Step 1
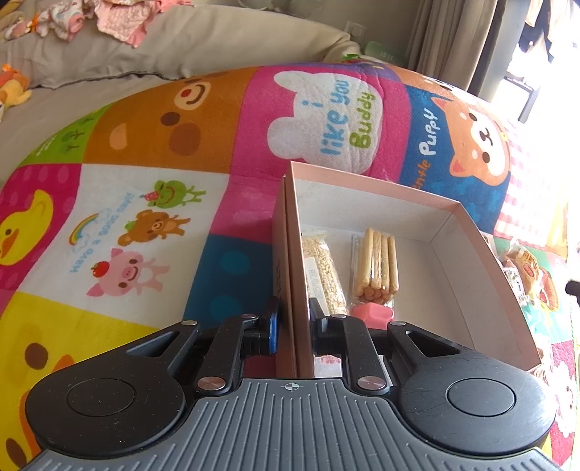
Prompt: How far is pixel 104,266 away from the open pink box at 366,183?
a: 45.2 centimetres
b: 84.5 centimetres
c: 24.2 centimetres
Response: c

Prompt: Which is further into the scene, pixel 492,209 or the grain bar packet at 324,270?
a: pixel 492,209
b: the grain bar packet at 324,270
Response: a

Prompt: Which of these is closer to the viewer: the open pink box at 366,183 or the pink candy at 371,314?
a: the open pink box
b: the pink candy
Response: b

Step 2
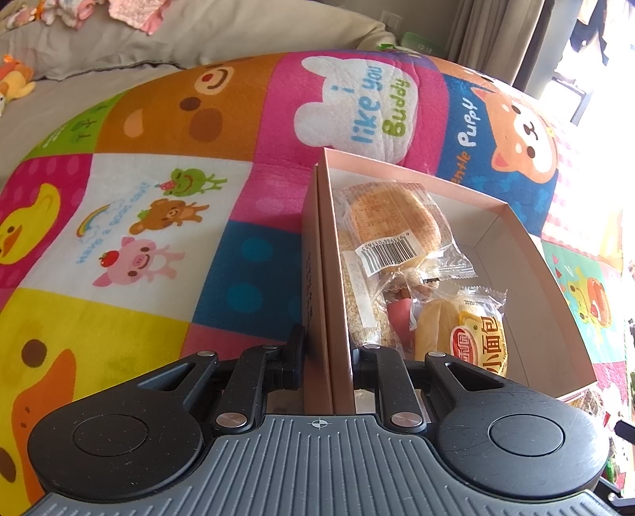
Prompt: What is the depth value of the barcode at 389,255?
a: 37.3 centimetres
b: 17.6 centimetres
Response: b

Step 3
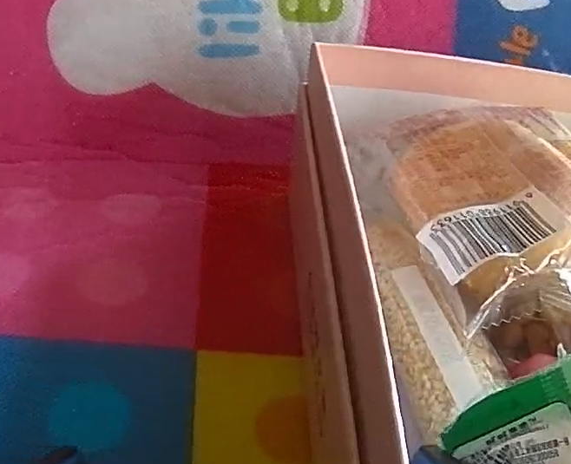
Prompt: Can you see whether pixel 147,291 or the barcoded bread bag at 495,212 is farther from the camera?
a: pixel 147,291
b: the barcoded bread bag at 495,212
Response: a

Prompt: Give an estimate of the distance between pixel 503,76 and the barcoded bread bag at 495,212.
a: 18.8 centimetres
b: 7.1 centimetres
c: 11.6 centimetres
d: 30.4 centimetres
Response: b

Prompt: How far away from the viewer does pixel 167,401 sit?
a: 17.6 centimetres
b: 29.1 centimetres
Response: a

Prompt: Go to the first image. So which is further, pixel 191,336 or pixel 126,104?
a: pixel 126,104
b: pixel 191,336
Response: a

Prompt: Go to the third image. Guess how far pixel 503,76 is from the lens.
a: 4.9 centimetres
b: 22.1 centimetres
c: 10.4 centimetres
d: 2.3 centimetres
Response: b

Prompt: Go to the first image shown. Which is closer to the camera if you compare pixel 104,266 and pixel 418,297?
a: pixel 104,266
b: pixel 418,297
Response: a

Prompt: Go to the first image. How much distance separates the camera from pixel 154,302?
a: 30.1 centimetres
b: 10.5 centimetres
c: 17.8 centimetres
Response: c

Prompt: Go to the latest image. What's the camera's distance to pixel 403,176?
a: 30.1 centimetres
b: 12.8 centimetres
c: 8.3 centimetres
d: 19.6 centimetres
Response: d

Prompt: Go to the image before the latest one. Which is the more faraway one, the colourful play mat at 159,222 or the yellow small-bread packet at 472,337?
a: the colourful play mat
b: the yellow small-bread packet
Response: a

